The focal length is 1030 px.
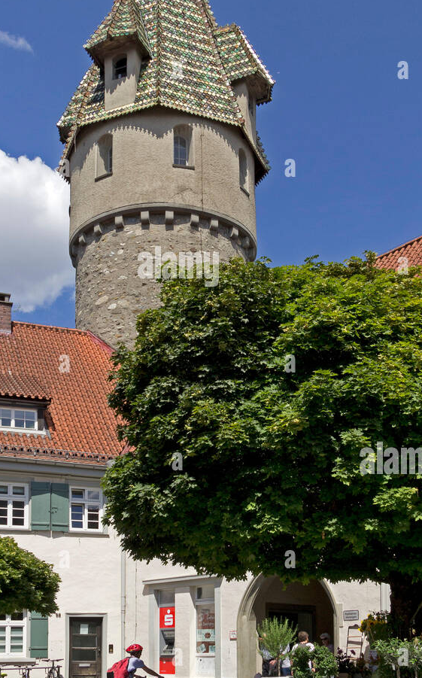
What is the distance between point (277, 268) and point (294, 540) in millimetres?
4661

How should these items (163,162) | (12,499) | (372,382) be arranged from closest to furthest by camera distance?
(372,382), (12,499), (163,162)

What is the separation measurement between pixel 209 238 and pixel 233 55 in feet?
28.8

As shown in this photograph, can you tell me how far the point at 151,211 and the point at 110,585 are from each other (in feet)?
42.0

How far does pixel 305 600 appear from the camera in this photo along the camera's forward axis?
2846 centimetres

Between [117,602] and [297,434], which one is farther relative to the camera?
[117,602]

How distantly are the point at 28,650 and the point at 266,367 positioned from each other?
13824 millimetres

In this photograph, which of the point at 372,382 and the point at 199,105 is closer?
the point at 372,382

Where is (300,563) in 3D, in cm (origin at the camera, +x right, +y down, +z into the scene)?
(134, 336, 1564)

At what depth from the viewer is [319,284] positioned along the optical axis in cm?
1657

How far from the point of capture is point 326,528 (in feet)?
48.9

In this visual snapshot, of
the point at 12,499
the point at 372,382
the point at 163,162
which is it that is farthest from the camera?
the point at 163,162

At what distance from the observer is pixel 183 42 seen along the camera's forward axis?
38083mm

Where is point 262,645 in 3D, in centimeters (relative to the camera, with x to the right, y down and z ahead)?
(72, 432, 1481)

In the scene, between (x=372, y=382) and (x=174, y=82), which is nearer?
(x=372, y=382)

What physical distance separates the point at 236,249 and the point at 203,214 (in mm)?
2067

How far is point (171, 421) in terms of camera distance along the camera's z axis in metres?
16.0

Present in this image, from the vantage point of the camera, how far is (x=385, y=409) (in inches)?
589

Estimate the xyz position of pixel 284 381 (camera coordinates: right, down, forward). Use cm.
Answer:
(113, 66, 1602)

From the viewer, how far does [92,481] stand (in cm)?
2865

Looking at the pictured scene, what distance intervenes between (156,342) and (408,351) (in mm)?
4239

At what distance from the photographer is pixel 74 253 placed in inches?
1481

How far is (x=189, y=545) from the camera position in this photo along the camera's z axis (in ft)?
53.0
